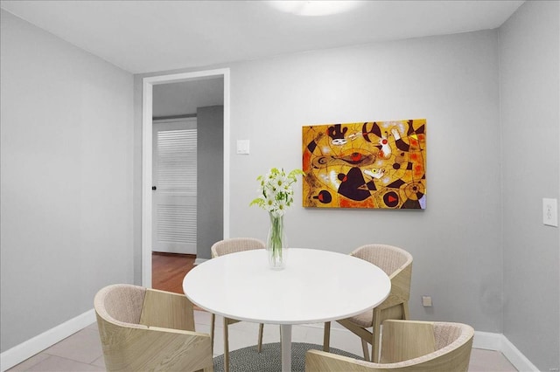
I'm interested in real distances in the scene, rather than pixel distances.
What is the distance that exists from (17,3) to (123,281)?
2511mm

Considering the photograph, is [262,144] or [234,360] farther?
[262,144]

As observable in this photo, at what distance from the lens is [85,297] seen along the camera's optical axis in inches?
109

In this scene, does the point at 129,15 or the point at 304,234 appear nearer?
the point at 129,15

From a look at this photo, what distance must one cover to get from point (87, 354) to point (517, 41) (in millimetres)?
3826

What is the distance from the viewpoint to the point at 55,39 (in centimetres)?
250

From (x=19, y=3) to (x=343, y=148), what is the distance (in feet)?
8.27

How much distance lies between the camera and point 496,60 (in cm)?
236

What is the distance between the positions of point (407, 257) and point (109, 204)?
8.95ft

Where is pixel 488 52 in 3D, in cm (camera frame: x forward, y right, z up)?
(237, 162, 104)

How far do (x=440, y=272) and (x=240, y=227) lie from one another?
5.77 feet

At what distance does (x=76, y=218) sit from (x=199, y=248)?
2.40 meters

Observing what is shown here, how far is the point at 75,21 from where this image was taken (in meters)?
2.28

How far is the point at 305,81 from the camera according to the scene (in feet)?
9.05

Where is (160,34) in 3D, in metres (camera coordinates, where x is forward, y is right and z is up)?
(2.47, -0.97, 1.23)

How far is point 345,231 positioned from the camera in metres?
2.66

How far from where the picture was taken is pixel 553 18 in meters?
1.73

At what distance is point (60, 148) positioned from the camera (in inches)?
99.3

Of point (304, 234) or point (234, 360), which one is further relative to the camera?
point (304, 234)

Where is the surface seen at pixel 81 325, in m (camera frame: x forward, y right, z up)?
(2.70, -1.75, -1.23)

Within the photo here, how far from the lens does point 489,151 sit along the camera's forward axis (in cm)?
237
